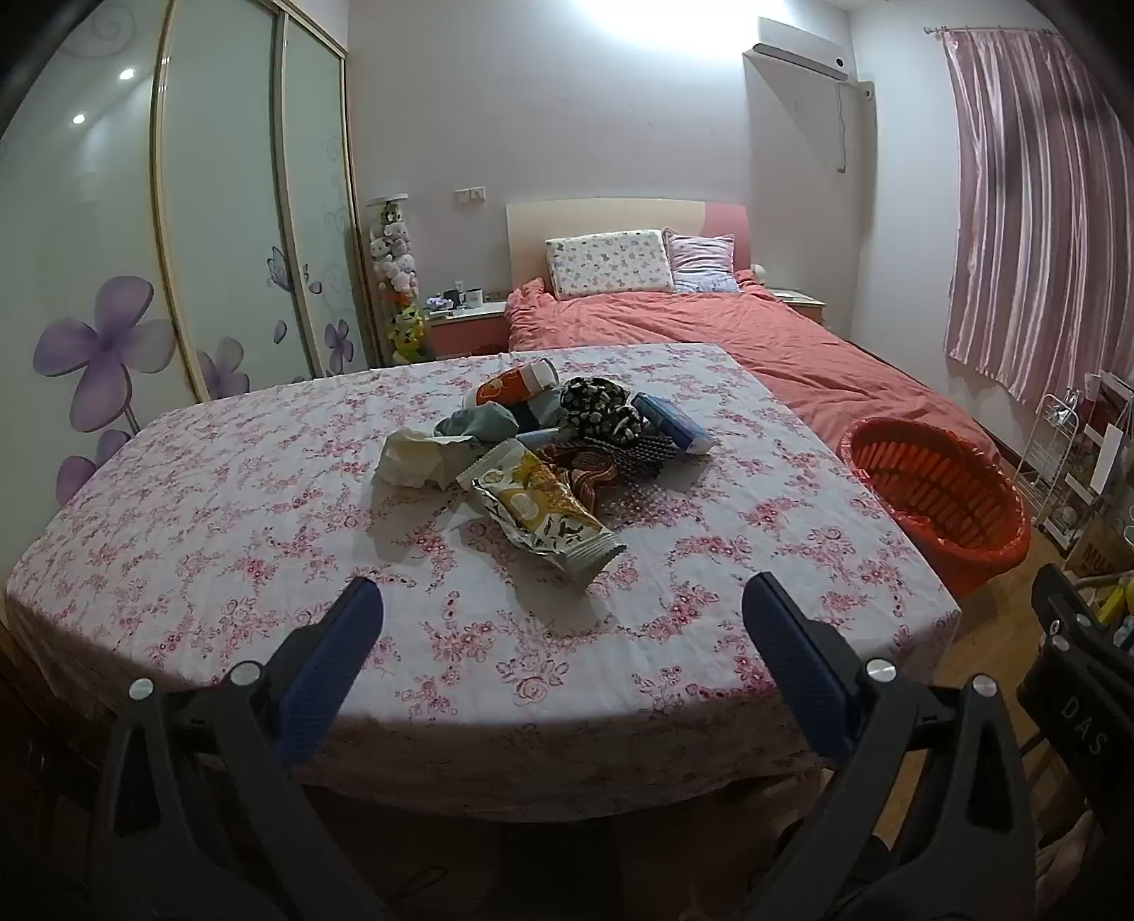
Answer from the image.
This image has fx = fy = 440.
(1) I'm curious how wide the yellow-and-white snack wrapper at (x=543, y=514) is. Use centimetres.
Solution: About 5.6 cm across.
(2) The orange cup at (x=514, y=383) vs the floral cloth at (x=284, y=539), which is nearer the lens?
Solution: The floral cloth sits closer.
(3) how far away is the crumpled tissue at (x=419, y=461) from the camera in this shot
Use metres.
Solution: Roughly 0.351 m.
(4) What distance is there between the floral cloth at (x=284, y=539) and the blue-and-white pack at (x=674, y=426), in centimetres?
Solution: About 36.2 cm.
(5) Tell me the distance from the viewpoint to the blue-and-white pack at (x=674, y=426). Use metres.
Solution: 0.375 m or so.
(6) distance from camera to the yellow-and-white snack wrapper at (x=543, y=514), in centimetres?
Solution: The camera is 29.3 cm from the yellow-and-white snack wrapper at (x=543, y=514).
